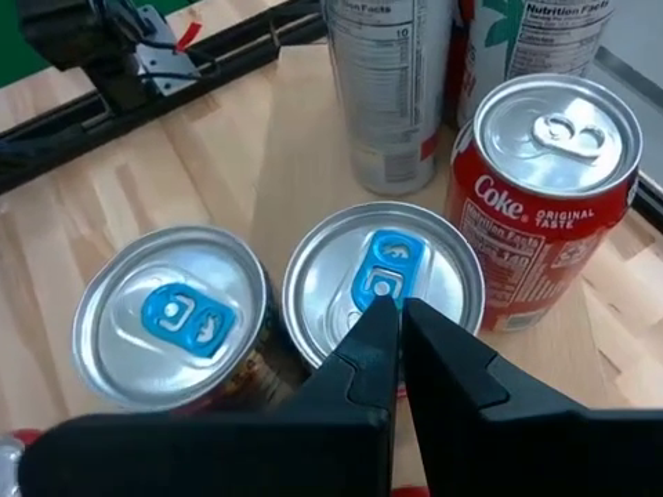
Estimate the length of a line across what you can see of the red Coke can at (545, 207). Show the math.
Real size: about 6.2 cm
Opposite edges: (457, 138), (596, 248)
Apparent size = sqrt((596 - 457)^2 + (248 - 138)^2) = 177 px
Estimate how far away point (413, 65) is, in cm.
19.7
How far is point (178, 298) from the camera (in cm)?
12.1
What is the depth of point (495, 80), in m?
0.20
